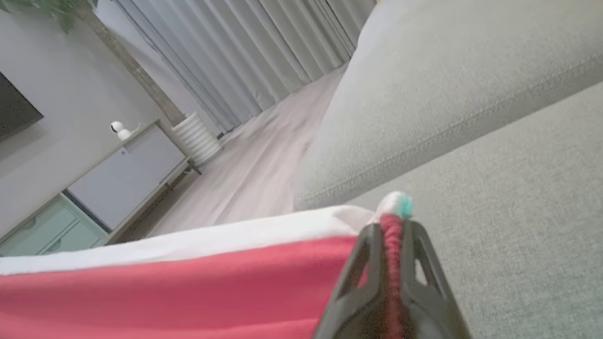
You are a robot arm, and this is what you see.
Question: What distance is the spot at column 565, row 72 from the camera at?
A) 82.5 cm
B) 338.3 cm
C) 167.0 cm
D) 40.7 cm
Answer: D

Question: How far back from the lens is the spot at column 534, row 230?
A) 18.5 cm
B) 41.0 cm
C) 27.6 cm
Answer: A

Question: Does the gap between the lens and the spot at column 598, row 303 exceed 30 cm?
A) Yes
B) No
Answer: B

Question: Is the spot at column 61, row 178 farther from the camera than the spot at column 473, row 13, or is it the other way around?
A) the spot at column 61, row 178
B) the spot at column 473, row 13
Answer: A

